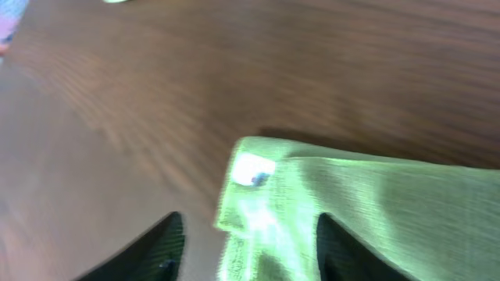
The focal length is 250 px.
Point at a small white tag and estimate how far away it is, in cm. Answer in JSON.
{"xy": [254, 167], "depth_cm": 16.9}
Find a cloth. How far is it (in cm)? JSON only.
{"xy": [416, 208], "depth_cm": 12.0}
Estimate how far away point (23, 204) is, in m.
0.370
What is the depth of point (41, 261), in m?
0.320
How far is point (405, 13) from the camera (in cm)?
16.8
